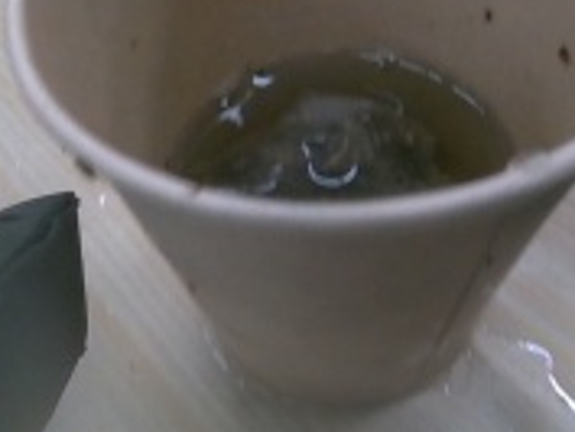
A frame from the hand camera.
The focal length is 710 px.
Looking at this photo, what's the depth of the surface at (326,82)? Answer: It's 12.5 centimetres away.
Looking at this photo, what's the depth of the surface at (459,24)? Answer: It's 11.4 centimetres away.
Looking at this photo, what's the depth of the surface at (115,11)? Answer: It's 9.6 centimetres away.
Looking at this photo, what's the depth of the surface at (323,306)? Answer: It's 8.0 centimetres away.
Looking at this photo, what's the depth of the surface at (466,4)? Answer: It's 11.1 centimetres away.
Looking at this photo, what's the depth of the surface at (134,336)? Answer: It's 14.1 centimetres away.
